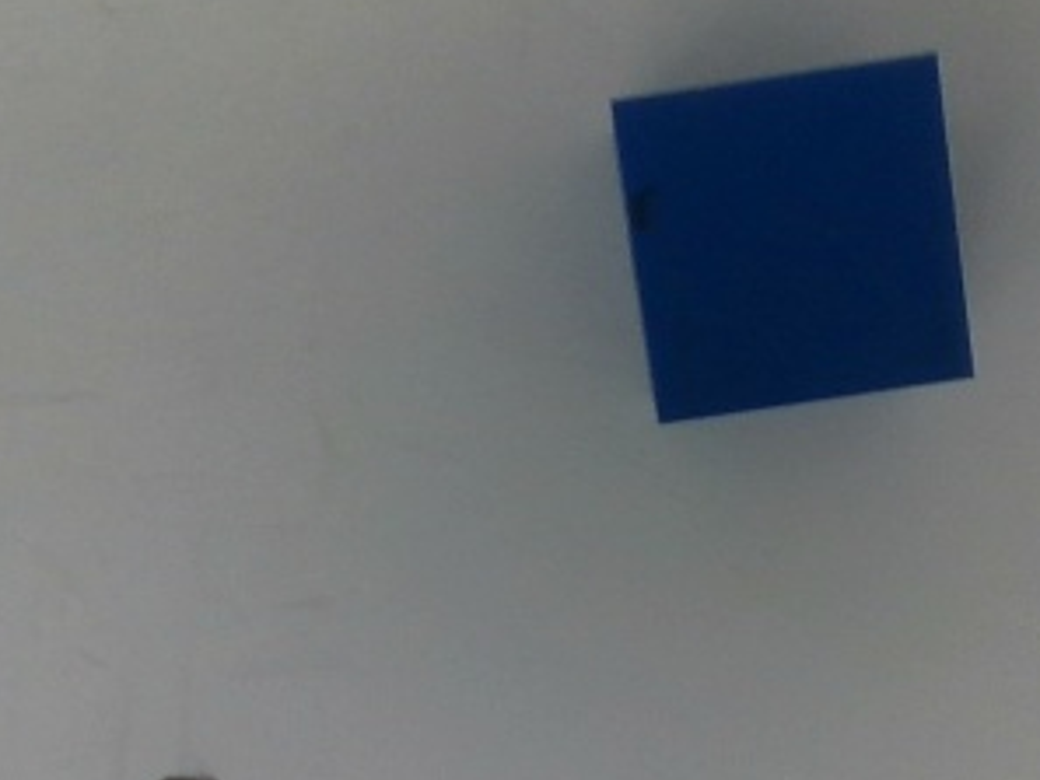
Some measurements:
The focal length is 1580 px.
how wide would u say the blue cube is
4.8 cm
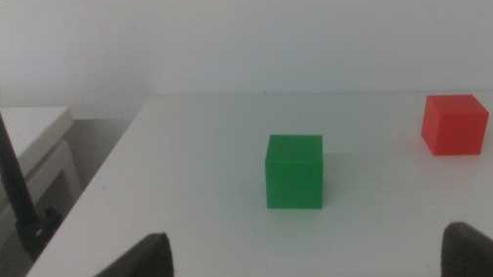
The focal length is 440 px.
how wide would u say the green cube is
5.1 cm
